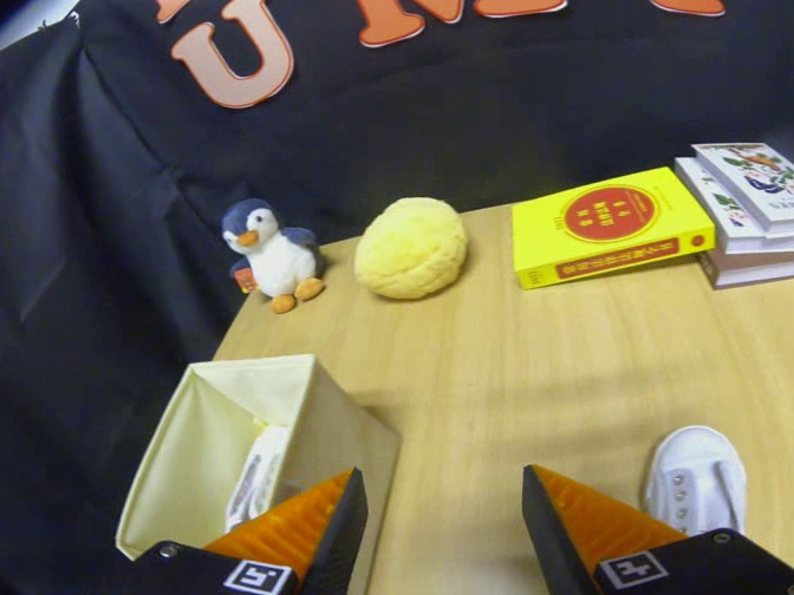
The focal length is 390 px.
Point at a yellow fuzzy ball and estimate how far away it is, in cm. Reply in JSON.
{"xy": [410, 249], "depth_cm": 49.0}
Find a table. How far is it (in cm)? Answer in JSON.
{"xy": [567, 373], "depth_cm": 38.8}
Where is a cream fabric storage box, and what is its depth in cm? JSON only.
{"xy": [206, 432], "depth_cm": 35.8}
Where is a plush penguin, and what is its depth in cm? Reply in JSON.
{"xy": [273, 253], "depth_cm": 61.4}
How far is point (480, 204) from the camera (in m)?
0.743
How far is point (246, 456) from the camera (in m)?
0.393
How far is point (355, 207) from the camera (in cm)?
82.8
